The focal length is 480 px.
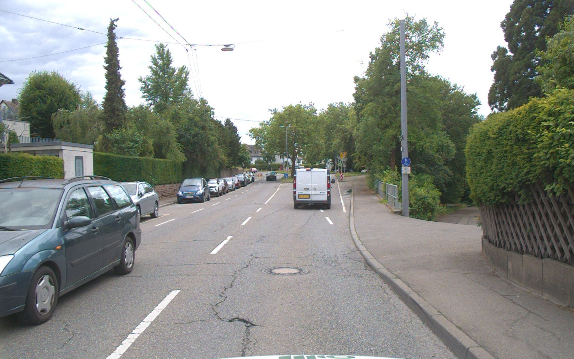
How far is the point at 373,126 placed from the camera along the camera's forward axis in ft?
124

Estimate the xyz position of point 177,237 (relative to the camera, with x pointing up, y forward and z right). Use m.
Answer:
(-1.40, 11.65, -2.76)

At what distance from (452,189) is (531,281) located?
193 ft

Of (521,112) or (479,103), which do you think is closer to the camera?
(521,112)

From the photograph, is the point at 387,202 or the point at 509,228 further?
the point at 387,202

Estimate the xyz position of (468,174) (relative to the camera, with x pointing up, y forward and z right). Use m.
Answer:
(0.04, 8.62, 3.16)

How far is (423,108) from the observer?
41.3 metres

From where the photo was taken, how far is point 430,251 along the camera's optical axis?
9188 mm

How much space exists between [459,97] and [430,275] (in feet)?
176

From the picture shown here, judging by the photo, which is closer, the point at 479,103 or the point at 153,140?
the point at 153,140

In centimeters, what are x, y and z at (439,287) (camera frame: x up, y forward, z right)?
(-132, 600, 184)

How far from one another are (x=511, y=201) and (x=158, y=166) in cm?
3013

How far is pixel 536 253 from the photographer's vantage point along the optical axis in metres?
5.95

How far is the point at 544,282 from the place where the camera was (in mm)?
5694

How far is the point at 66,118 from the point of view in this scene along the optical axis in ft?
129

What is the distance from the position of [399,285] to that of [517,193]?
197 centimetres

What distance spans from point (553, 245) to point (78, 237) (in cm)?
568

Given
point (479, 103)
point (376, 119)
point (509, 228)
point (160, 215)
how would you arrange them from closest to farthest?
point (509, 228), point (160, 215), point (376, 119), point (479, 103)

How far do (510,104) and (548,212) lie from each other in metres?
1.56

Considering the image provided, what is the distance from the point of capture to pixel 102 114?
39.6 meters

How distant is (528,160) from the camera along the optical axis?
5721 mm

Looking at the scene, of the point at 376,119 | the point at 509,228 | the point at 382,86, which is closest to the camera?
the point at 509,228

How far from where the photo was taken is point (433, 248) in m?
9.64
